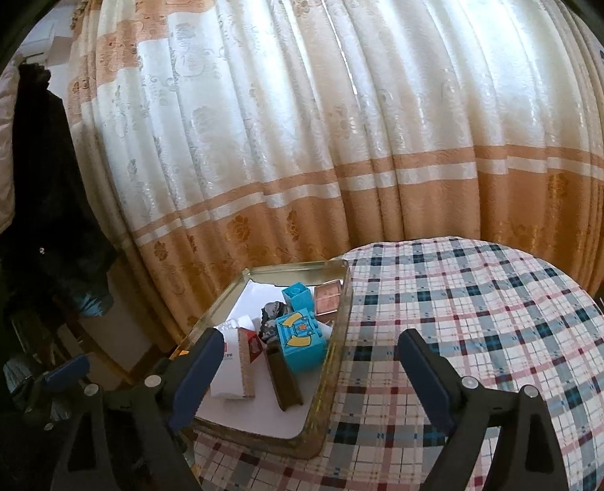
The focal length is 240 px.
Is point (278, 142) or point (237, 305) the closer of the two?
point (237, 305)

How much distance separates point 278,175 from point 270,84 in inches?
9.15

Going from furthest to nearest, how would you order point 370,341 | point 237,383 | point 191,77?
point 191,77
point 370,341
point 237,383

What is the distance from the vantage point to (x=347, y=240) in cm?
59.0

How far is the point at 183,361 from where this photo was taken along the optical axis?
78mm

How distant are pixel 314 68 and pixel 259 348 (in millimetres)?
579

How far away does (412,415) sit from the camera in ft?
0.561

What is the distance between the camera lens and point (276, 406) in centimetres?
21.1

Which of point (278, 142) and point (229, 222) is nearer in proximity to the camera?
point (278, 142)

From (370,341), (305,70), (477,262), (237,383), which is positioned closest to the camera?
(237,383)

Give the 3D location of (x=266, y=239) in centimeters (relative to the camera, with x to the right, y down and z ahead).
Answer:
(-10.8, -1.8, 74.6)

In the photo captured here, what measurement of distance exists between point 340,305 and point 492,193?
0.458 m

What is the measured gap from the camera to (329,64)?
0.433m

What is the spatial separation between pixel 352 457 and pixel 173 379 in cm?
18.4

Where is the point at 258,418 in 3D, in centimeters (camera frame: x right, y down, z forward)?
(-4.7, 17.6, 20.0)

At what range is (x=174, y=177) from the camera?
2.204 feet

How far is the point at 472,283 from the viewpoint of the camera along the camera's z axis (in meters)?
0.310

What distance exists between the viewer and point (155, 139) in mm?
620

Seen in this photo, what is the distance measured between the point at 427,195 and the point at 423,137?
12.9cm

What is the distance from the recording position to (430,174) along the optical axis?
457mm

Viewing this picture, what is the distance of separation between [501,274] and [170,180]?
0.868 meters

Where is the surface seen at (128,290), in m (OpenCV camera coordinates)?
(-0.898, 0.214, 1.004)
